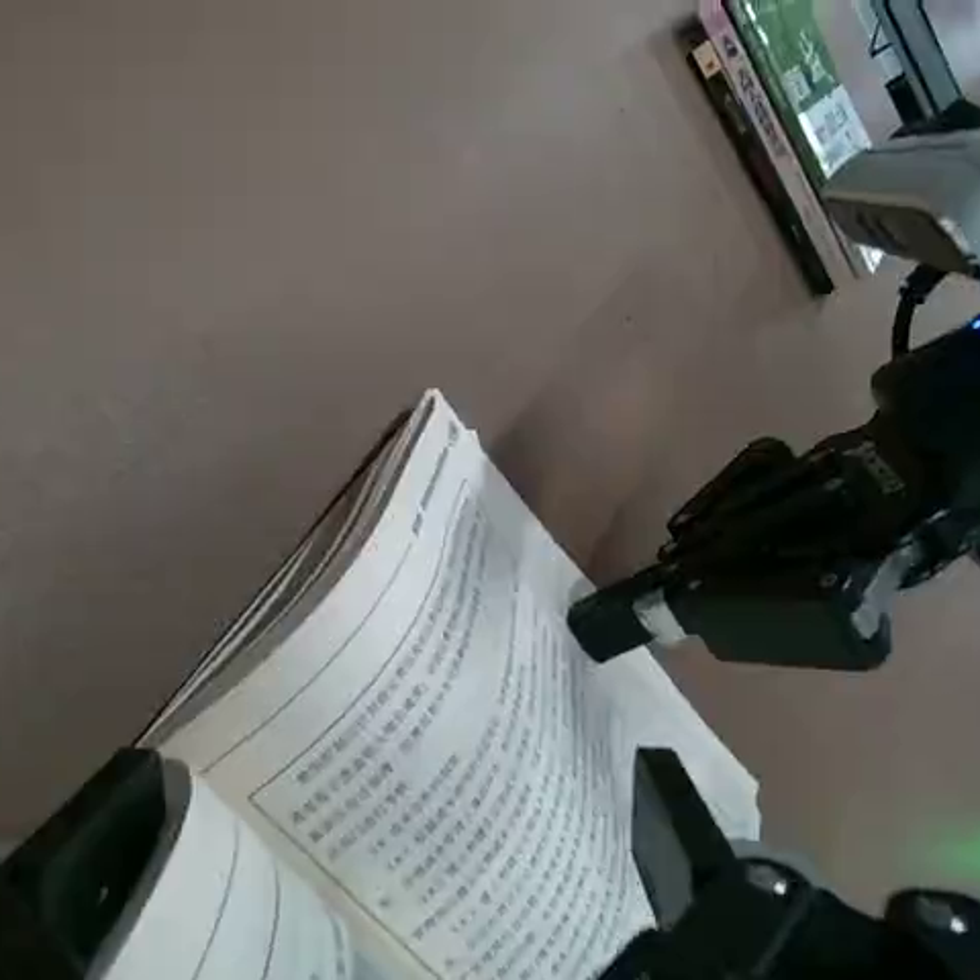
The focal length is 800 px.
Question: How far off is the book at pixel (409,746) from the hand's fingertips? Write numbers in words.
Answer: Two inches

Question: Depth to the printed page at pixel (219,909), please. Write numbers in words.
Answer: Six inches

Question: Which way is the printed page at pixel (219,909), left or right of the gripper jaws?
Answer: Left

